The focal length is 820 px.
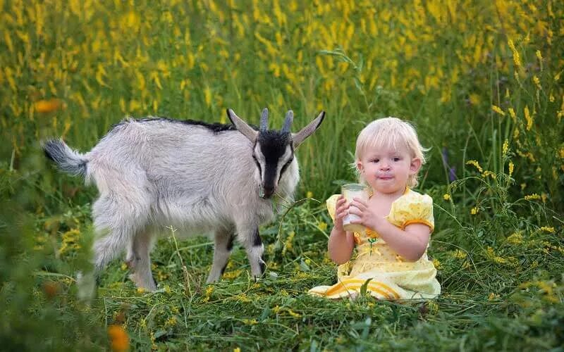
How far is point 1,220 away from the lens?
344 centimetres

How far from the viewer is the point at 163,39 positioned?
8.02 m

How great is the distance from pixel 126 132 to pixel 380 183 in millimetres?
2323

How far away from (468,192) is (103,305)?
137 inches

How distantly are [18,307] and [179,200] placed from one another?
9.52 feet

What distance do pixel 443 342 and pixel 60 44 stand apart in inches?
227

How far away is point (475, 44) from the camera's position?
7617mm

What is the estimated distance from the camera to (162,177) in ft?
19.7

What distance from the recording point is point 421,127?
286 inches

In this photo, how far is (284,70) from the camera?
25.1 feet

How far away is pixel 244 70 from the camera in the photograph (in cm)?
812

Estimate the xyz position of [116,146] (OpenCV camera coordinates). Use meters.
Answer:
(-1.20, -0.21, 5.95)

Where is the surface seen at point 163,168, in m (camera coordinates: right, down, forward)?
(-0.87, -0.05, 6.02)

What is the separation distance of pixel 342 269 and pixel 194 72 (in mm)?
3768

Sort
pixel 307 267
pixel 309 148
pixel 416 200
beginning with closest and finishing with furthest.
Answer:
1. pixel 416 200
2. pixel 307 267
3. pixel 309 148

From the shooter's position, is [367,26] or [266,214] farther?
[367,26]

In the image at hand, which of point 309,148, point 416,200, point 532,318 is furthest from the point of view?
point 309,148

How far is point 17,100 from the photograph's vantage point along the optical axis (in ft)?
26.0

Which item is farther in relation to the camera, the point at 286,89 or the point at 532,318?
the point at 286,89

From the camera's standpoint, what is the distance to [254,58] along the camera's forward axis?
816 centimetres

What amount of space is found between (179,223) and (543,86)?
9.95 ft

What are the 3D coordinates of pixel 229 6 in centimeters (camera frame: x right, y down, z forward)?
(-53, -172, 830)

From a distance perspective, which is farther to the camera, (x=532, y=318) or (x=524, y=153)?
(x=524, y=153)
